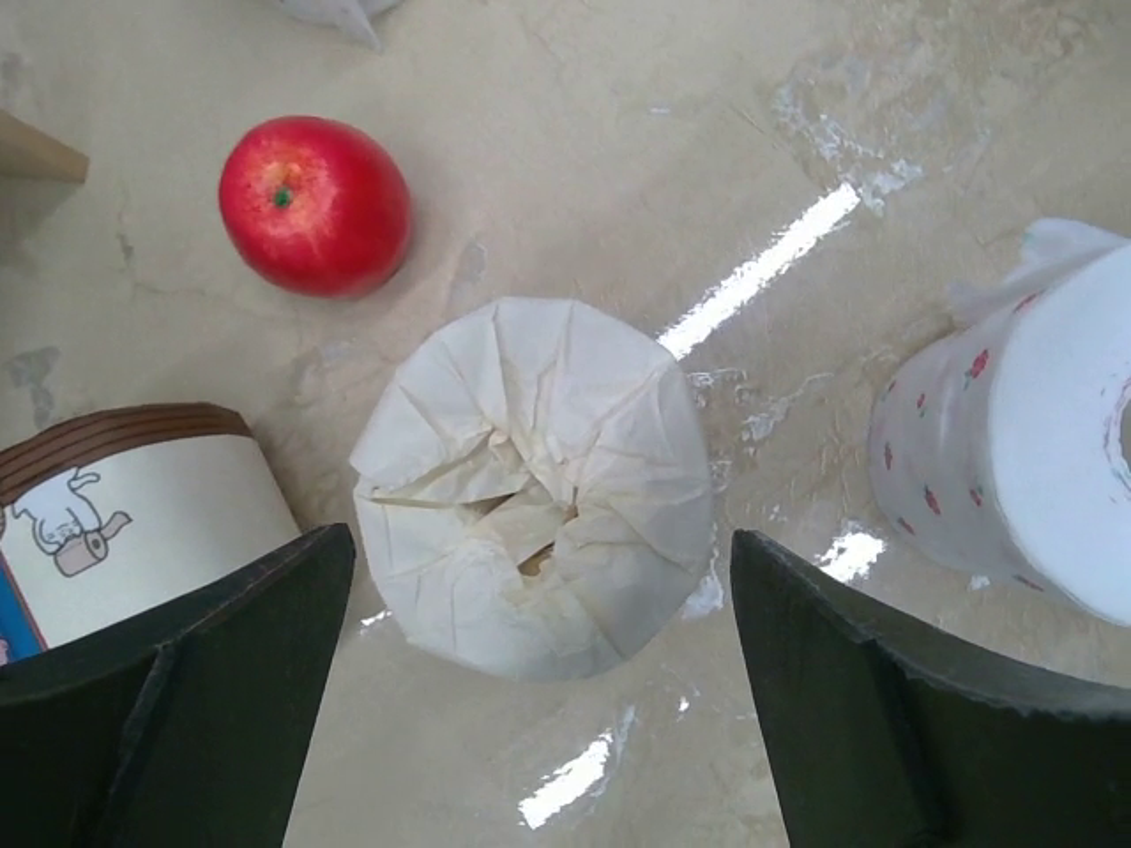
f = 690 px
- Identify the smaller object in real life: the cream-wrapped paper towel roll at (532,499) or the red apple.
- the red apple
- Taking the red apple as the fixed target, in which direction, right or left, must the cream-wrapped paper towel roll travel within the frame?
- left
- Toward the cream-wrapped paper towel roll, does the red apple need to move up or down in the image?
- down
